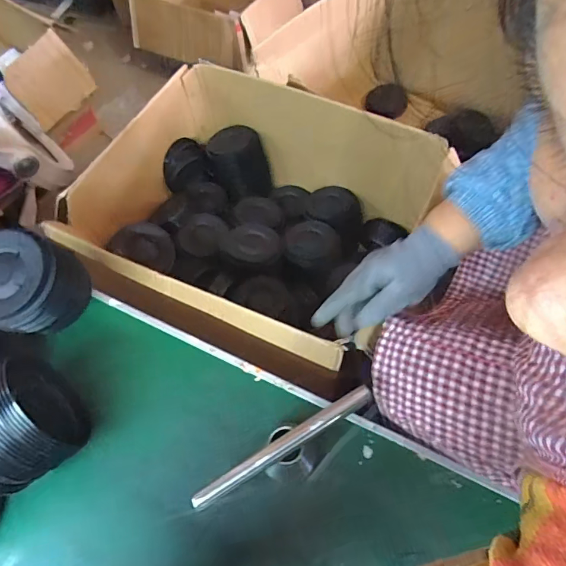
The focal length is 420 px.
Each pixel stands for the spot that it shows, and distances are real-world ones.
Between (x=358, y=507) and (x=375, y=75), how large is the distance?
4.075ft

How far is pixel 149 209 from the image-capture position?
3.219 feet

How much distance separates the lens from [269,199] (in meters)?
1.01

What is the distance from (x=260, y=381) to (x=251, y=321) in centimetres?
10.9

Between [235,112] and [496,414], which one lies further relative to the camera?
[235,112]

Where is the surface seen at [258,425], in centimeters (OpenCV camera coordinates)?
(-2.8, 16.8, 49.2)

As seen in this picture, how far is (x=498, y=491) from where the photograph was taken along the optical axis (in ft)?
1.42

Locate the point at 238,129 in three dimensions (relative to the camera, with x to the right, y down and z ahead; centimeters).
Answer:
(-11.0, -37.7, 102.3)

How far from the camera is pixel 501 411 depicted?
0.40 meters

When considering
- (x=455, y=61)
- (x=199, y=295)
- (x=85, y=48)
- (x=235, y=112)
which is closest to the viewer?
(x=199, y=295)

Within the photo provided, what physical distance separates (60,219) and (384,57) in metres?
1.03

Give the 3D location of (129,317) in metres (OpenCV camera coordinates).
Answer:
(-0.209, 0.046, 0.566)

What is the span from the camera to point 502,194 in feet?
1.35

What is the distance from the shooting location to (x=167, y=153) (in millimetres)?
990

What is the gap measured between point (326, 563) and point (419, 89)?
1409 millimetres

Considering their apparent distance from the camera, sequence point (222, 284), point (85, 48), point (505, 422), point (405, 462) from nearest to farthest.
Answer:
1. point (505, 422)
2. point (405, 462)
3. point (222, 284)
4. point (85, 48)

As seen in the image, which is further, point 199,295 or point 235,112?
point 235,112

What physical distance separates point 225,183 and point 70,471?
0.74m

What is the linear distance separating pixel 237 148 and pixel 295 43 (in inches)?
12.18

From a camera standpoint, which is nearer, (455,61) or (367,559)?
(367,559)

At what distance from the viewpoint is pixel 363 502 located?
447 millimetres

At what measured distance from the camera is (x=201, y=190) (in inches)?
40.98

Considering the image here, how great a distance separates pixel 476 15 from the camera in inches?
47.22
